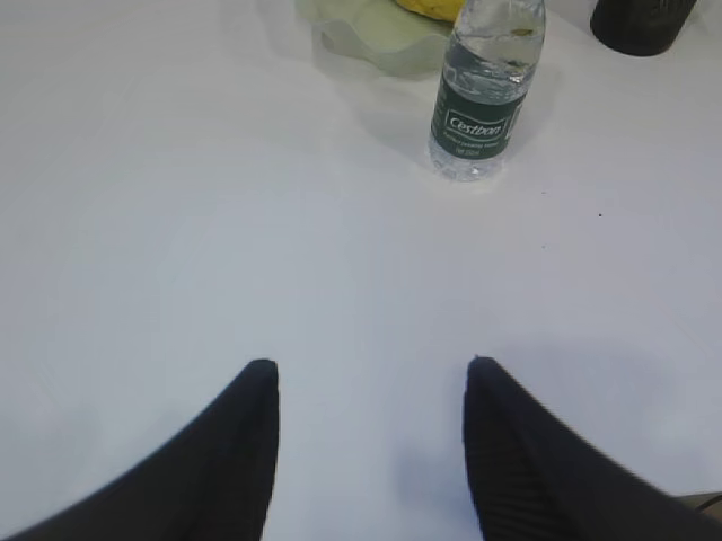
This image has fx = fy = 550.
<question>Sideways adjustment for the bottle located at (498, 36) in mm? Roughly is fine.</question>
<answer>78mm right.</answer>
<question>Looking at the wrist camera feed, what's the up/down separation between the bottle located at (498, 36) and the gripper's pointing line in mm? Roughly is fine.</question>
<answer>73mm up in the wrist view.</answer>
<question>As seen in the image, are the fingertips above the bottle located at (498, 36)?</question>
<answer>No.</answer>
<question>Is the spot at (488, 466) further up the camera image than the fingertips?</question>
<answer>No.</answer>
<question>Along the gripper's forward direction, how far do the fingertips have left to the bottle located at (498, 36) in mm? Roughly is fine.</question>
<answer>Approximately 258mm.</answer>
